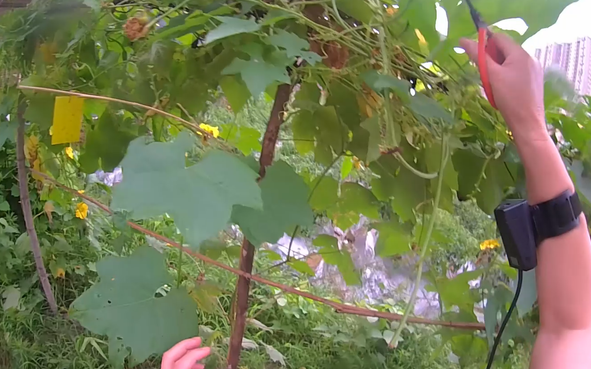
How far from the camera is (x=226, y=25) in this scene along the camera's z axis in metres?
0.316

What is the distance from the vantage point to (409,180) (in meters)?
0.682

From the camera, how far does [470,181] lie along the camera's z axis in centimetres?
57.0

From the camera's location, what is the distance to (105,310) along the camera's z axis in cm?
27.0

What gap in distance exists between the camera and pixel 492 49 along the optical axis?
211mm

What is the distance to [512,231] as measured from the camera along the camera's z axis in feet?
0.633

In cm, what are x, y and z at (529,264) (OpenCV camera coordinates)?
(22.2, 7.1, 18.5)

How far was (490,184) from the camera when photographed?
1.837ft

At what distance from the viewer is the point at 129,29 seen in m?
0.263

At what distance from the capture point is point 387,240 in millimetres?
756

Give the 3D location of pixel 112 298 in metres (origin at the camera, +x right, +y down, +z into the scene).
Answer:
(-0.247, 0.144, 0.288)

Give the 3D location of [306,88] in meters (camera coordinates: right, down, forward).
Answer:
(0.028, -0.259, 0.711)
